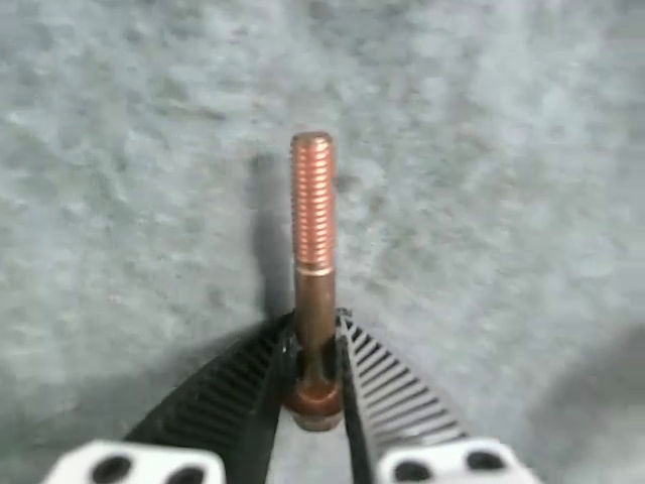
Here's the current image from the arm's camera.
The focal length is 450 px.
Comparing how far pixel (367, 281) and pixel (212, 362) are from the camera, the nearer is pixel (212, 362).
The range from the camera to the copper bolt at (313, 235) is 4.0 inches.
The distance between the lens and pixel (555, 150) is 5.0 inches.
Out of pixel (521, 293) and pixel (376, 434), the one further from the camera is pixel (521, 293).
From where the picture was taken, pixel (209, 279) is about 4.6 inches away.
